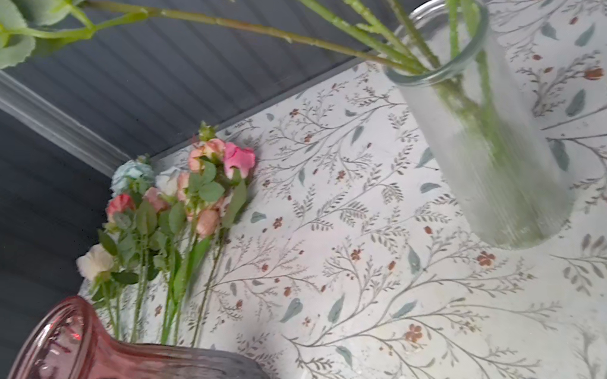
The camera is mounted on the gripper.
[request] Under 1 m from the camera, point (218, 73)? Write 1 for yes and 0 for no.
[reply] 1
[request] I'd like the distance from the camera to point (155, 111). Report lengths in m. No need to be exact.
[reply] Around 0.84 m
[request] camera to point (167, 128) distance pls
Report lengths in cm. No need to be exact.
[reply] Around 88 cm
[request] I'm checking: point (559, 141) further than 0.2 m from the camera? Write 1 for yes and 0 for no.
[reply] 1
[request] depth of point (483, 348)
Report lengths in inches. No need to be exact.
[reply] Around 13 in
